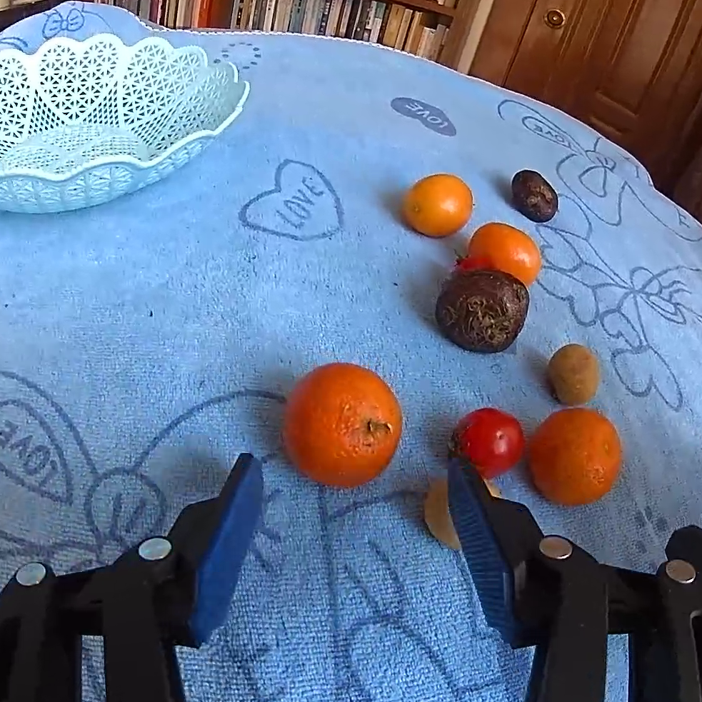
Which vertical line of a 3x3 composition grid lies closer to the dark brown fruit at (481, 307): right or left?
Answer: right
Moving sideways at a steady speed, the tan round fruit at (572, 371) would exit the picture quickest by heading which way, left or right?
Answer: right
